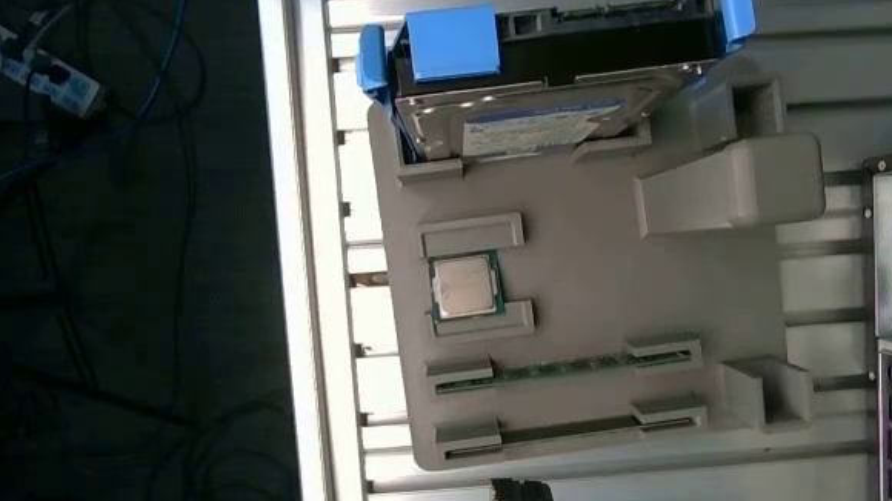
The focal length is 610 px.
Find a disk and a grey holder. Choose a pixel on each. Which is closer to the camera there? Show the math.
Disk: pixel (542, 114), depth ≈ 22.2 cm
Grey holder: pixel (605, 298), depth ≈ 33.6 cm
Depths: 22.2 < 33.6
Closer to the camera: disk
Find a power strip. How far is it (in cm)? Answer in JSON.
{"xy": [45, 71], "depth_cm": 106.4}
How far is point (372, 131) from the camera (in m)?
0.327
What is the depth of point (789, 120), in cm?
34.0
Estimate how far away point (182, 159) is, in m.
1.110
